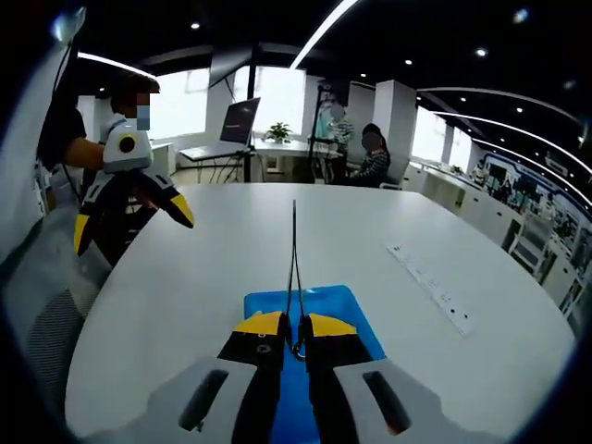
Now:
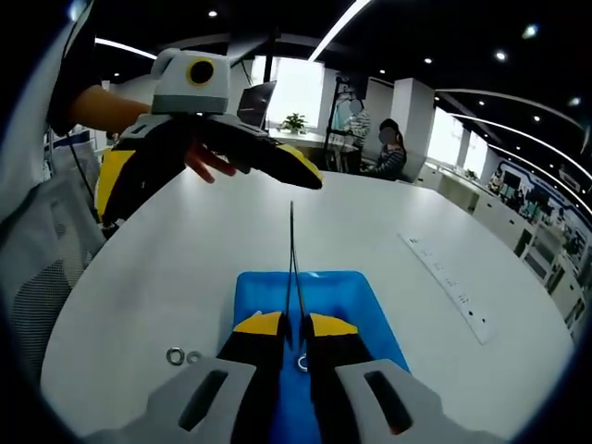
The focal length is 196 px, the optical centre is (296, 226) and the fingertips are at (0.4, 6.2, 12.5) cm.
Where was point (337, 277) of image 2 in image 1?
[326, 292]
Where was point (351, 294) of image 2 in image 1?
[338, 306]
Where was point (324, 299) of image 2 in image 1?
[317, 309]
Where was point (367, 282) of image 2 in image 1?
[352, 294]
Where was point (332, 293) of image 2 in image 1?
[323, 305]
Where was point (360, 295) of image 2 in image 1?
[346, 306]
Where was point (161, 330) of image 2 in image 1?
[177, 348]
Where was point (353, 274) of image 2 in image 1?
[340, 288]
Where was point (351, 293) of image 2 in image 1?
[338, 305]
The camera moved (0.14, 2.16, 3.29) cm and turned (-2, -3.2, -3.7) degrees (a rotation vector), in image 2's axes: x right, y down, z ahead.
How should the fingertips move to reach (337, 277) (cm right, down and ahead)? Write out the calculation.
In image 1: (326, 292)
Lens distortion: too large to triangulate
Depth by eye: about 18.3 cm
Right of the camera: about 3.9 cm
Down from the camera: about 5.0 cm
Offset = (right, down, depth) - fingertips = (3.9, 5.0, 18.3) - (0.4, 6.2, 12.5) = (3.5, -1.2, 5.8) cm
If I closed now, would that point be between the fingertips? no
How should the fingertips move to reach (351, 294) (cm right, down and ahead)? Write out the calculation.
In image 1: (338, 306)
Lens distortion: small
Corrected for the turn = (338, 306) rotated by (2, 3.2, 3.7) degrees = (344, 302)
Shift in y = 302 - 294 = 8 px, too small to triangulate
Depth by eye: about 18.8 cm
Right of the camera: about 5.6 cm
Down from the camera: about 7.1 cm
Offset = (right, down, depth) - fingertips = (5.6, 7.1, 18.8) - (0.4, 6.2, 12.5) = (5.2, 0.9, 6.3) cm
If I closed now, would that point be between the fingertips? no
